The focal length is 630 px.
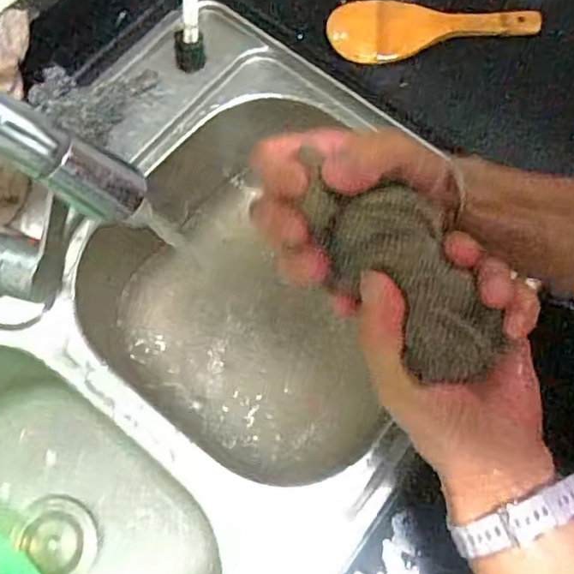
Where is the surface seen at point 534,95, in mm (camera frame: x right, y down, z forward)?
(407, -315, 993)

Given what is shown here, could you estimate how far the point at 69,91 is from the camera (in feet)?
1.761

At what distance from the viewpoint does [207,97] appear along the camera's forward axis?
587mm

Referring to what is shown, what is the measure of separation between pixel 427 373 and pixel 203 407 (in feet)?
1.178

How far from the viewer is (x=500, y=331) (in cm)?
30.8

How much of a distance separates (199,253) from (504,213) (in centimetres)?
37.9

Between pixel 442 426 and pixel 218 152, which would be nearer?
pixel 442 426

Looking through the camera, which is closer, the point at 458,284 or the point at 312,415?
the point at 458,284

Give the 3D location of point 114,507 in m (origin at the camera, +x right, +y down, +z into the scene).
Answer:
(-0.172, 0.222, 0.659)

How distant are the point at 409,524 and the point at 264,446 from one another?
7.58 inches

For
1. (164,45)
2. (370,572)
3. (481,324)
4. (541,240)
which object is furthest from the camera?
(164,45)

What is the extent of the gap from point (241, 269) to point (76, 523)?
0.302m

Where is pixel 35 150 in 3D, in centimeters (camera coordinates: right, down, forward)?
(-10.0, -5.5, 25.5)

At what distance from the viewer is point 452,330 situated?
1.011 feet

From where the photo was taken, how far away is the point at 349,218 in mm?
312

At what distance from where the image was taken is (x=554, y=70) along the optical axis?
93.3 centimetres

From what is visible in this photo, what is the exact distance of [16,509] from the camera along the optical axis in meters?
0.665

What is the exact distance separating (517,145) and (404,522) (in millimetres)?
807

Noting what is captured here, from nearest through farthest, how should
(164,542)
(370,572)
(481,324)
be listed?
1. (481,324)
2. (370,572)
3. (164,542)

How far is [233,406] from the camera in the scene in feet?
2.048

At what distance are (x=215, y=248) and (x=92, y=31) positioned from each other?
241 mm

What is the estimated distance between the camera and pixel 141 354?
25.12 inches

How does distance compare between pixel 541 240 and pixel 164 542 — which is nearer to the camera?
pixel 541 240
